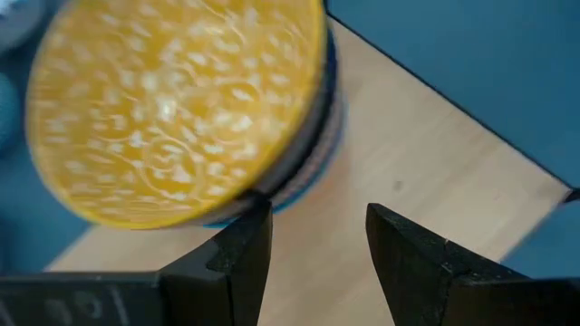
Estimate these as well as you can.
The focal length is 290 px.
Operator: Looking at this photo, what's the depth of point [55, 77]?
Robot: Around 12.7 cm.
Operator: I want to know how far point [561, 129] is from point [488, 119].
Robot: About 4.7 cm, straight-line.
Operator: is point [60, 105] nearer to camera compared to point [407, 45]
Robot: yep
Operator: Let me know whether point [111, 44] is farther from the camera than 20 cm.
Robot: nope
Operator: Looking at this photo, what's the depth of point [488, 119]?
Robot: It's 22.6 cm away.
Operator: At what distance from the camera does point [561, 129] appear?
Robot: Estimated at 21.1 cm.
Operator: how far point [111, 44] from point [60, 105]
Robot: My estimate is 3.5 cm.
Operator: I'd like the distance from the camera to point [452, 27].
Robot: Maybe 25.3 cm.
